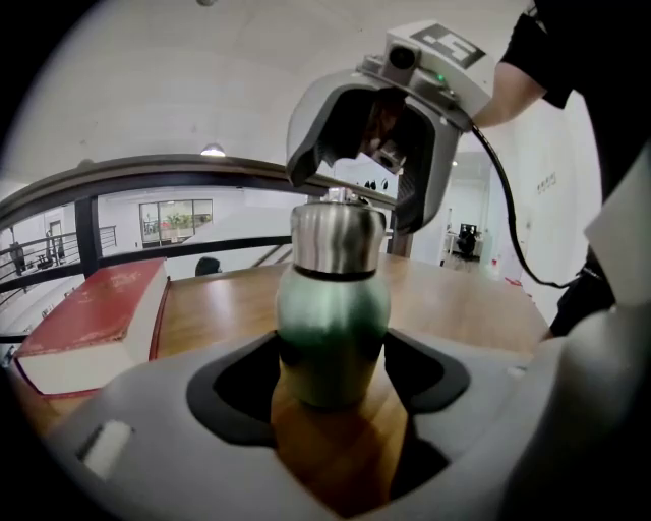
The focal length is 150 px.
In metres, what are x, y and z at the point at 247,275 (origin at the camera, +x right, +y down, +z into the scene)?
(-0.178, 0.036, 0.319)

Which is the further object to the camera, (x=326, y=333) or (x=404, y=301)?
(x=404, y=301)

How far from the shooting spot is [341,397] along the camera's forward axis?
89 mm

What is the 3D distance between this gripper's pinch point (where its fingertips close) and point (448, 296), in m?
0.27

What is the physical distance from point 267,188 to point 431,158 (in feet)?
1.46

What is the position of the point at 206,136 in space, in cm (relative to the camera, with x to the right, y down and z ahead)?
(-288.5, -294.2, 250.3)

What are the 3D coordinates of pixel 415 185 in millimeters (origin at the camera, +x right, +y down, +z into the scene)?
(51, -42, 76)

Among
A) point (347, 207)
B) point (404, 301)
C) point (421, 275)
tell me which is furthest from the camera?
point (421, 275)

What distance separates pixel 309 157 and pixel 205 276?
1.138ft

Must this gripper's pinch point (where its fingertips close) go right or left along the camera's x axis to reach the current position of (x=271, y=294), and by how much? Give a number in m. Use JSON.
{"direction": "left", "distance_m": 0.103}

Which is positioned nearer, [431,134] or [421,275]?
[431,134]

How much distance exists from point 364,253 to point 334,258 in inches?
0.62

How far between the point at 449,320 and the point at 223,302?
0.34 m

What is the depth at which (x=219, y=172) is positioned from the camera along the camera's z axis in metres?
0.30

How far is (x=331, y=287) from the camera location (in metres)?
0.07

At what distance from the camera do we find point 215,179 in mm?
309

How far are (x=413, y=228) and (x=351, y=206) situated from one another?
0.124ft

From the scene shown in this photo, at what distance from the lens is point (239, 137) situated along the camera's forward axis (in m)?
2.98

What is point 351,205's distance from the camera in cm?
7.1

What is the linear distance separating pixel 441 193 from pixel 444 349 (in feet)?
0.28

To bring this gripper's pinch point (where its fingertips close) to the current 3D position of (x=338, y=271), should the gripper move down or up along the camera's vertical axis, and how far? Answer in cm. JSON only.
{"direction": "up", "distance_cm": 4.7}

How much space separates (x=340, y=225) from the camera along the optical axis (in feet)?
0.23

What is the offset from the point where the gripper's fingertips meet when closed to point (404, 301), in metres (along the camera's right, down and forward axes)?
(0.122, 0.018, 0.127)

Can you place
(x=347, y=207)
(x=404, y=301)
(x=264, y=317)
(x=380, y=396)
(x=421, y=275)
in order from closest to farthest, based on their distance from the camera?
(x=347, y=207), (x=380, y=396), (x=264, y=317), (x=404, y=301), (x=421, y=275)

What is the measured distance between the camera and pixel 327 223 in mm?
71

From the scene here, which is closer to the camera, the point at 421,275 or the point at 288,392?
the point at 288,392

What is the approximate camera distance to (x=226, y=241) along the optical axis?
38.6cm
